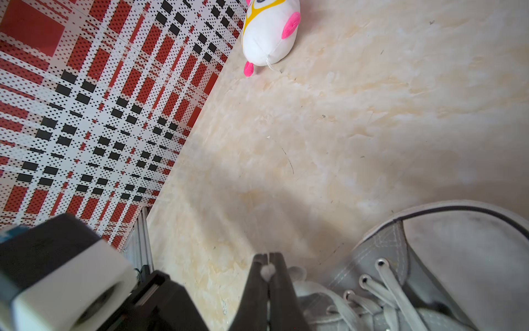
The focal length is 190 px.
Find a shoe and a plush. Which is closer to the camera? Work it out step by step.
Shoe: at (434, 271), depth ≈ 11.1 cm
Plush: at (272, 16), depth ≈ 29.0 cm
Compare the depths: 11.1 < 29.0
Closer to the camera: shoe
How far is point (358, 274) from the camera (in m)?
0.14
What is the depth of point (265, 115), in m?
0.34
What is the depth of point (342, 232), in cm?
19.4
